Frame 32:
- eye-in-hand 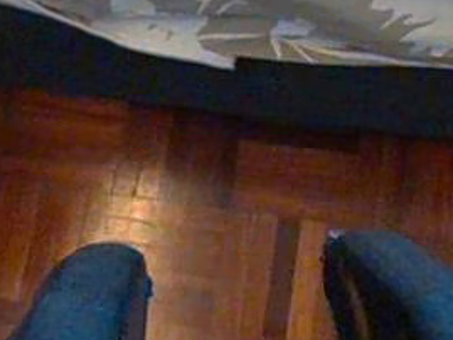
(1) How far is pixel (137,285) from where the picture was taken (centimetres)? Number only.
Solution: 8.6
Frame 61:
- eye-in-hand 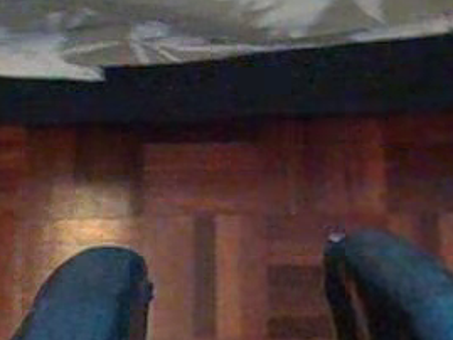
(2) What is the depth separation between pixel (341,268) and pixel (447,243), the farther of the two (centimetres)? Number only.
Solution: 60.4
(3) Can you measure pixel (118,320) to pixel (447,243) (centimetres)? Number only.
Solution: 67.7
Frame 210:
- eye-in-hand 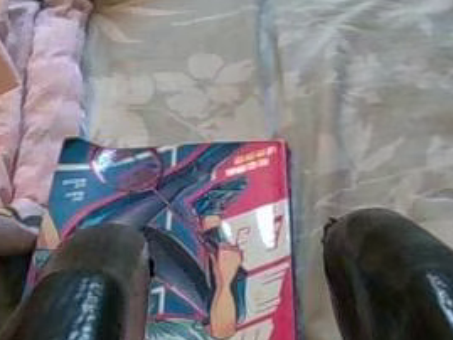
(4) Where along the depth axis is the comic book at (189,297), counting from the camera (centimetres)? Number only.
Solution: 36.5
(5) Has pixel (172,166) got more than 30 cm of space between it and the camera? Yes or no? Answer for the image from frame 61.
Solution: Yes
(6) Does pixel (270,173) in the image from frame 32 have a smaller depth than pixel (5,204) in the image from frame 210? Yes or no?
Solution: No
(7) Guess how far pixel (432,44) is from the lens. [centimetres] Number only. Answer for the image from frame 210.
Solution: 51.3
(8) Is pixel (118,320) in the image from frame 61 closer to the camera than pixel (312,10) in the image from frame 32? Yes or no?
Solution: Yes
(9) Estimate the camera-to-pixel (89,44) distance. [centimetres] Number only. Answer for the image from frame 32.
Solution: 61.4
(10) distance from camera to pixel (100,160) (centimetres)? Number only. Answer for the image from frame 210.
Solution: 44.7
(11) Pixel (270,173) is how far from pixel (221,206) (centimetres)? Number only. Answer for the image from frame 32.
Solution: 6.1
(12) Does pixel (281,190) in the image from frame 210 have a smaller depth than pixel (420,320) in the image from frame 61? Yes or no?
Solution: No
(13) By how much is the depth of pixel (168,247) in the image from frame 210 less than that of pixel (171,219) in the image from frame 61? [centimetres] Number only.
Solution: 31.9
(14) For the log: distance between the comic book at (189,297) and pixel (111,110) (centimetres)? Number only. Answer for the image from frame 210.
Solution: 19.2
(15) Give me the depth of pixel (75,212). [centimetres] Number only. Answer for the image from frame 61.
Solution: 71.8
